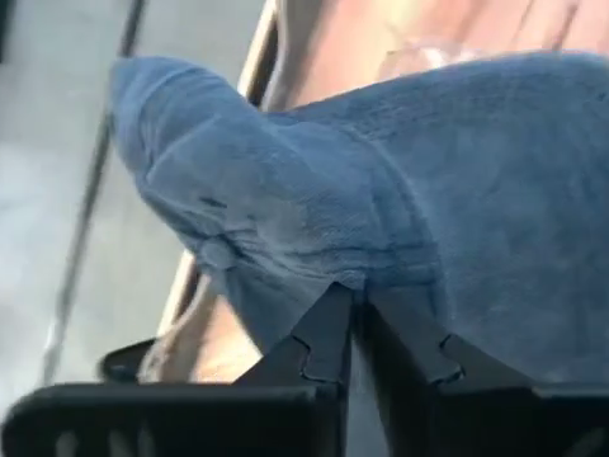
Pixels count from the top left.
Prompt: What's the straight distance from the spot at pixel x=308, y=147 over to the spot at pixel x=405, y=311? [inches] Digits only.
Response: 2.2

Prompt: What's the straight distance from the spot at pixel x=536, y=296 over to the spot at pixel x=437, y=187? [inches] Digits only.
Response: 1.7

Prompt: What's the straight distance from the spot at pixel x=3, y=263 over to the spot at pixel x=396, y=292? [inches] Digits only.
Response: 108.3

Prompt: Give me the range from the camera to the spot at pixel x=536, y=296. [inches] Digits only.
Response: 4.6

